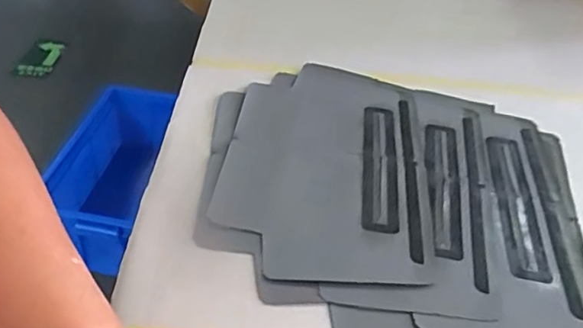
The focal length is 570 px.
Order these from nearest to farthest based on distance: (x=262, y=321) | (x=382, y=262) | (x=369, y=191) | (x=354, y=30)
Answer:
(x=262, y=321) < (x=382, y=262) < (x=369, y=191) < (x=354, y=30)

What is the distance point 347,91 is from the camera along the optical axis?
23.30 inches

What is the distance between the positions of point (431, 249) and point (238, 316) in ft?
0.504

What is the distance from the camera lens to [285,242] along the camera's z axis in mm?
430

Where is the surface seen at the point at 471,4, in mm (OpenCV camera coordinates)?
(253, -227, 838)

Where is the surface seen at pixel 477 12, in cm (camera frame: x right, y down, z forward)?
(26.2, -21.7, 84.3)

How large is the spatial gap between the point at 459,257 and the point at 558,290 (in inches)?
2.58

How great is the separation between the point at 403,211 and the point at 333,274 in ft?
0.289

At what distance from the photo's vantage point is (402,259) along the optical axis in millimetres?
425

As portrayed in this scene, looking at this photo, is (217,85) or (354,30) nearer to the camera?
(217,85)

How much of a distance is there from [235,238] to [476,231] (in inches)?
7.26

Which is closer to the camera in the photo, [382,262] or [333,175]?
[382,262]

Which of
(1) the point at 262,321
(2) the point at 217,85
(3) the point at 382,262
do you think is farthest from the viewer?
(2) the point at 217,85

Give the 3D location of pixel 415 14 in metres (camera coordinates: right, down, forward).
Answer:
(0.187, -0.228, 0.888)

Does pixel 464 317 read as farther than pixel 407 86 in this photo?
No

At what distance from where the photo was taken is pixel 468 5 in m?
0.838

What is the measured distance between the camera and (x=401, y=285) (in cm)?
40.7

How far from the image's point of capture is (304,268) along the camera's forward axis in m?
0.409

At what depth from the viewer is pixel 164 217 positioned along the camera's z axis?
0.436 meters

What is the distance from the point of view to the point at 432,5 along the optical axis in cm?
87.5

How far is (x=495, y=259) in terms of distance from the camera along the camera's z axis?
1.437 ft

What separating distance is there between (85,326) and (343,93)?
1.314 feet

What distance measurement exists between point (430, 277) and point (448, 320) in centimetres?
3.5
